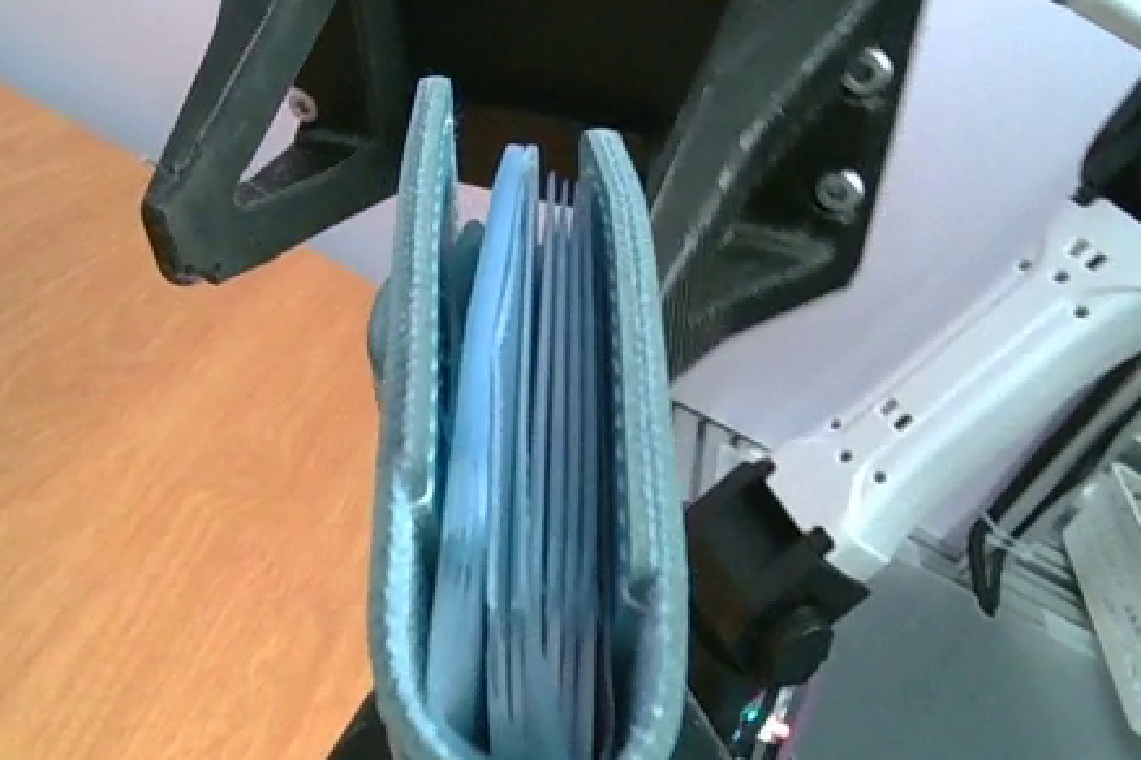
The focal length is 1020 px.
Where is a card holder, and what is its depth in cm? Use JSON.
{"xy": [527, 560], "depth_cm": 6.3}
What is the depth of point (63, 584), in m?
0.46
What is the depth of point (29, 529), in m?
0.47
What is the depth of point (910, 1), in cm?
14.3
